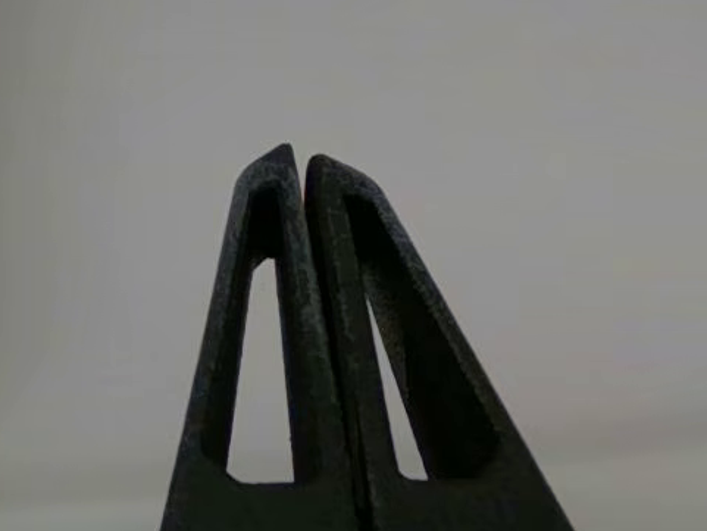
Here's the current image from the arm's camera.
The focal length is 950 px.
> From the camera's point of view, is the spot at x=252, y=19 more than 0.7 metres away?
No
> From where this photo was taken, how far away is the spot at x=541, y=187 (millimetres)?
253 millimetres
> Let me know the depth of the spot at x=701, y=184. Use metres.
0.256 metres
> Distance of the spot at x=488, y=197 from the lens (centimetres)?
25.0 centimetres
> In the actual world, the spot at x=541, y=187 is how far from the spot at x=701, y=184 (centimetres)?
4.1 centimetres
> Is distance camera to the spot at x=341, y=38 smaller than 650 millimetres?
Yes
